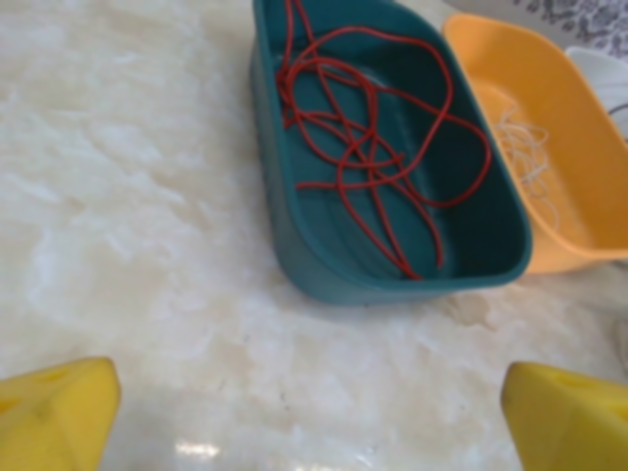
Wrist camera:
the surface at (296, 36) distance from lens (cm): 31
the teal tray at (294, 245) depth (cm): 19
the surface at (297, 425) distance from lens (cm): 20
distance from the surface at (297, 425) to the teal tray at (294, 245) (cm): 10
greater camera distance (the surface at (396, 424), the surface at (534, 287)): surface at (534, 287)
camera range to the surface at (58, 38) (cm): 26
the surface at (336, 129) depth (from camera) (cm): 30
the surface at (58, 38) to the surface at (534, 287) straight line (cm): 40
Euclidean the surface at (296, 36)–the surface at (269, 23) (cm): 3
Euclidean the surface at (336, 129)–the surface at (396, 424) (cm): 21
